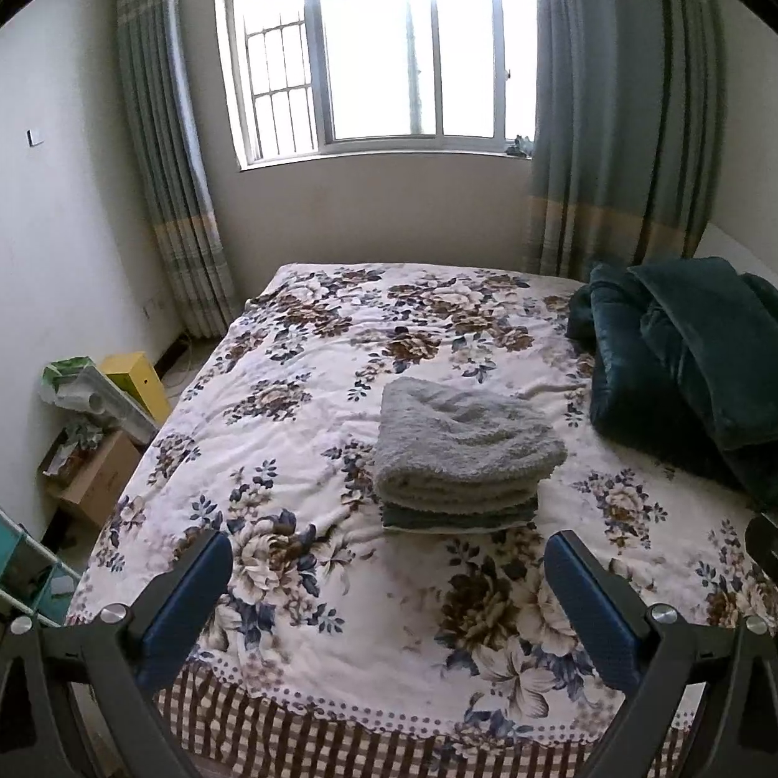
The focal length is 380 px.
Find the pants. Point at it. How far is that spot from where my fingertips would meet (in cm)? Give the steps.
Where the fingertips would meet: pixel (386, 518), depth ≈ 13.1 cm
Pants: pixel (460, 454), depth ≈ 60.1 cm
Ahead = object depth - fingertip depth = 60.1 - 13.1 = 47.0 cm
Right of the fingertips ≈ 11.9 cm
Down from the fingertips ≈ 2.3 cm
Distance = sqrt(ahead^2 + right^2 + down^2) = sqrt(47.0^2 + 11.9^2 + 2.3^2) = 48.5 cm
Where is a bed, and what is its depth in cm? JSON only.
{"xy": [334, 628], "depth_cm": 59.0}
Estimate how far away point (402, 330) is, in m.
1.21
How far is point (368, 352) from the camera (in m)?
1.14
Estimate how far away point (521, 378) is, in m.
1.02
